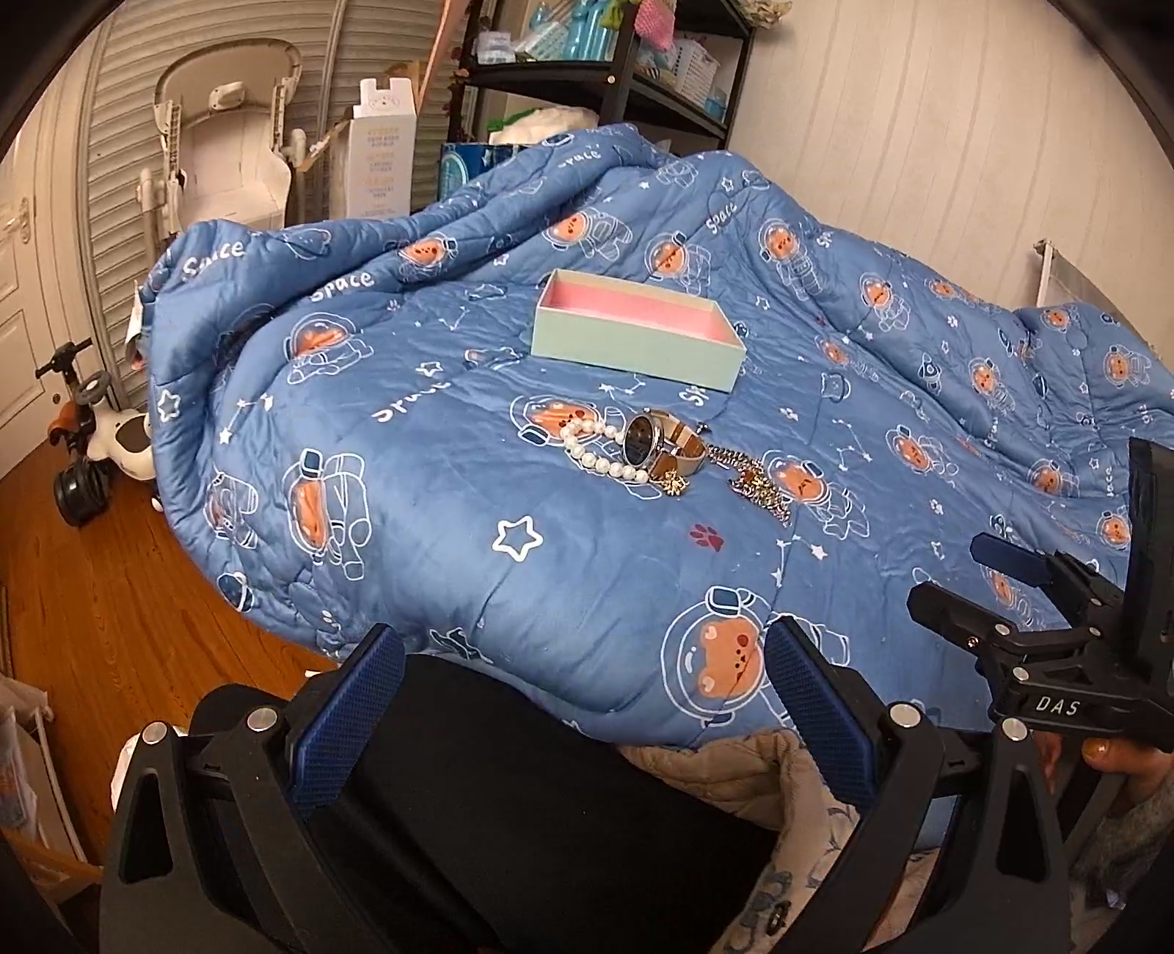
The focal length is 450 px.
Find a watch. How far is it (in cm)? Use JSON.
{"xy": [662, 445], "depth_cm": 31.1}
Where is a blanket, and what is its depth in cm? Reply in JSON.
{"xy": [356, 415], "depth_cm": 28.5}
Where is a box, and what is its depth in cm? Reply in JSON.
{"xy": [588, 319], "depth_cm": 38.2}
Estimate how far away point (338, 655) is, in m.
0.337
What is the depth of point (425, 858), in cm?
15.3
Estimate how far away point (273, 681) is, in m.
0.629
